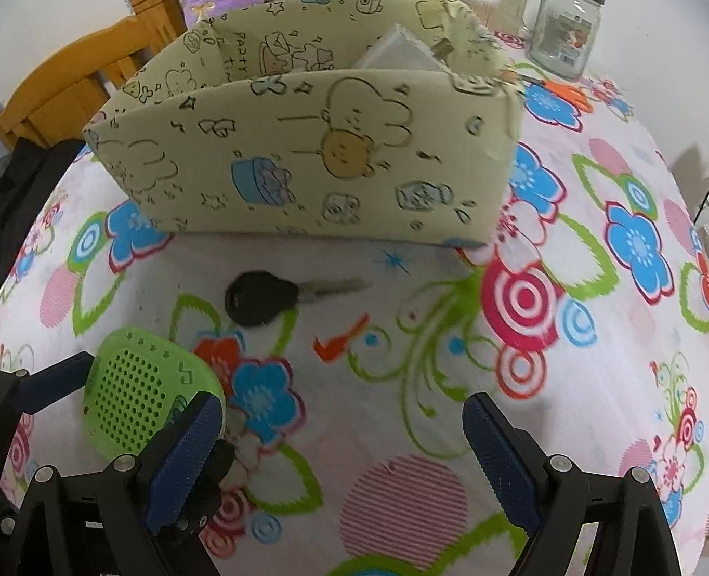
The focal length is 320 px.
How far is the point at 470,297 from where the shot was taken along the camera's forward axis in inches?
6.30

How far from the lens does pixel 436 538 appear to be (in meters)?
0.110

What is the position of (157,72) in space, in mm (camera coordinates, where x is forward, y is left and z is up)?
(137, 120, 138)

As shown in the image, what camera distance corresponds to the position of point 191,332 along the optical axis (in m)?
0.160

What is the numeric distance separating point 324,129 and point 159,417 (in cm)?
13.9

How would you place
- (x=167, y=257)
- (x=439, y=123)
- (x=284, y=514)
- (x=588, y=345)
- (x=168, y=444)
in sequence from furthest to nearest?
1. (x=167, y=257)
2. (x=588, y=345)
3. (x=284, y=514)
4. (x=439, y=123)
5. (x=168, y=444)

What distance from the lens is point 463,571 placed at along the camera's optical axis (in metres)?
0.100

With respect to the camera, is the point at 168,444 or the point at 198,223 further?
the point at 198,223

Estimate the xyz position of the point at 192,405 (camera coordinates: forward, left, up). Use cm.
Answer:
(9.4, 5.5, -4.0)

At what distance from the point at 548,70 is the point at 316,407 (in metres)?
0.451

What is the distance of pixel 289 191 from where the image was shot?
0.137 m

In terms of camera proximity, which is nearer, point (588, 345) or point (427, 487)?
point (427, 487)

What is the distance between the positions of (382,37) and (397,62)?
1.11 inches

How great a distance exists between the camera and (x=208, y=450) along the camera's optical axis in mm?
91

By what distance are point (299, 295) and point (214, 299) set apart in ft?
0.163

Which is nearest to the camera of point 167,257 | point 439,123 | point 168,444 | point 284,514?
point 168,444

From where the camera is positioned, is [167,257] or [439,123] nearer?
[439,123]

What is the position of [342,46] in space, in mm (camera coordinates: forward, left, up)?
(189, 7, 181)

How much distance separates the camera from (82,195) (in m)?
0.229

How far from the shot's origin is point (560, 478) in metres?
0.058

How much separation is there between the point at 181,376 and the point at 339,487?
8.8 centimetres

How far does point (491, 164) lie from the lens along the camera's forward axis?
0.349ft

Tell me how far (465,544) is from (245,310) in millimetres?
163
